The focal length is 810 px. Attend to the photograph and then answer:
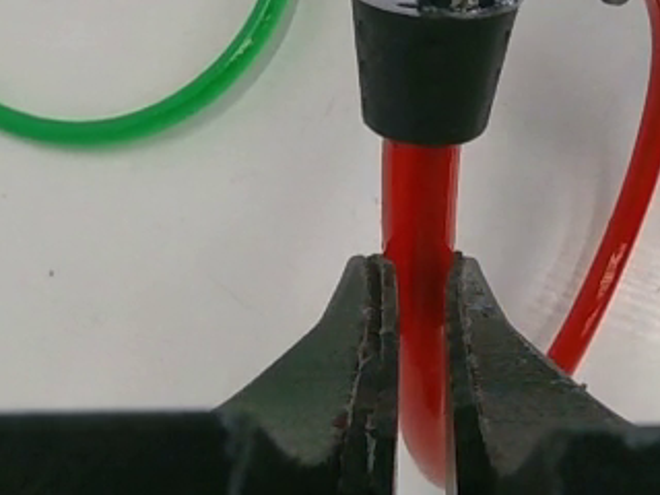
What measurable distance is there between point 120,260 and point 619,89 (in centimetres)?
23.9

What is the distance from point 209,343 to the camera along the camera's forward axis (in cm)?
37.1

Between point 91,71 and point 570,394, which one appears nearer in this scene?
point 570,394

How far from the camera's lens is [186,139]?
38.9cm

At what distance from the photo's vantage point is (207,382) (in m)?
0.37

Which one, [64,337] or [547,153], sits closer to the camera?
[547,153]

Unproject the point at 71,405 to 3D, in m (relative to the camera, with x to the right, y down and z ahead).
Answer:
(-0.116, 0.070, 0.388)

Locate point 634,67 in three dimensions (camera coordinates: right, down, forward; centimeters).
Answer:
(13.0, -7.7, 33.0)

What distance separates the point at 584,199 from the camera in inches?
12.97

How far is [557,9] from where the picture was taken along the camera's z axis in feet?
1.13

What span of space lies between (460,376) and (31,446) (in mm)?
61

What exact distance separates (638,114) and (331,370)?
27.7 centimetres

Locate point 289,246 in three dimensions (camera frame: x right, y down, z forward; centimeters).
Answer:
(-1.7, -0.1, 36.6)

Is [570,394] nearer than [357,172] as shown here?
Yes

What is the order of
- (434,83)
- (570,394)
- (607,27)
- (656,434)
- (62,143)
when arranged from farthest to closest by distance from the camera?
(62,143)
(607,27)
(434,83)
(570,394)
(656,434)

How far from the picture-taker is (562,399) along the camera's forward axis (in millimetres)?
81

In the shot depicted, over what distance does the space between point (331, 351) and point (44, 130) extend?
338 mm

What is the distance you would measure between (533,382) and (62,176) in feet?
1.17

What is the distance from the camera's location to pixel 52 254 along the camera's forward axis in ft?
1.32

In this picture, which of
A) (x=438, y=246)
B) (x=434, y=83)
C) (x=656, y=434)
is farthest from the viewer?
(x=438, y=246)

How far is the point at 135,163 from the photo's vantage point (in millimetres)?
395

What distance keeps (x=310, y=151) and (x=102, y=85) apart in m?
0.12

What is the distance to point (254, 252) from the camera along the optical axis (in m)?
0.37
